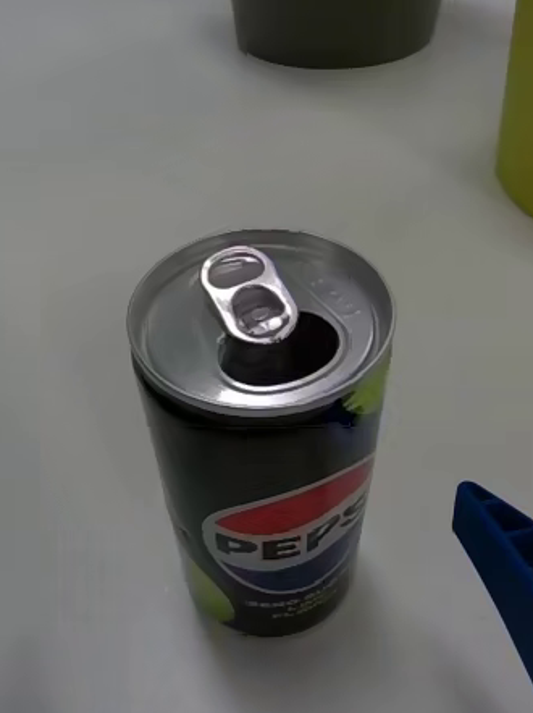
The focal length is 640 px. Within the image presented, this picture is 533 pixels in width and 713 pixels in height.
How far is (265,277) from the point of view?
12.7cm

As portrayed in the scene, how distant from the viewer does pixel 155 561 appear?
0.619 feet

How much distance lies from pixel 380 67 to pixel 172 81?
14.9 centimetres

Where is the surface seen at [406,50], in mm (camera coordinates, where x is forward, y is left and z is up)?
(451, -100, 219)

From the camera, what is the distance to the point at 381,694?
16.5 cm

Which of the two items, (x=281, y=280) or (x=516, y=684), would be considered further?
(x=516, y=684)

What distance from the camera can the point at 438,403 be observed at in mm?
236

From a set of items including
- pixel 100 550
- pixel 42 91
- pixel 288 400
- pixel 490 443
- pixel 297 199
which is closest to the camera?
pixel 288 400

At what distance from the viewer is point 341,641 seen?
0.175 m

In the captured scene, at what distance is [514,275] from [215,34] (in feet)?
1.160

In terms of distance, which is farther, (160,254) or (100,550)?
(160,254)

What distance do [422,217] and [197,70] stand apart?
23.6 cm

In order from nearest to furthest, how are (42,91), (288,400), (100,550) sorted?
(288,400), (100,550), (42,91)

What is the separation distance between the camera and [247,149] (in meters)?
0.372

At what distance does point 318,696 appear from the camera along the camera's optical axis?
0.164m

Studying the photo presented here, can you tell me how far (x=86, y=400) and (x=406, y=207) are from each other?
189mm

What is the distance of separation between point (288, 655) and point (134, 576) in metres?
0.048

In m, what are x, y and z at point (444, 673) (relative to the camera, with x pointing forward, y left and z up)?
(0.170, -0.046, -0.081)

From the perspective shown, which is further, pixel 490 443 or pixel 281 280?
pixel 490 443

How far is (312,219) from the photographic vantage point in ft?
1.049

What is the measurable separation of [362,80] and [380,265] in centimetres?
20.7

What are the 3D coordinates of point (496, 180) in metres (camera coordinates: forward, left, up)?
(0.340, -0.121, 0.093)

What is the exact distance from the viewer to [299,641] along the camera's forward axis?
174 mm
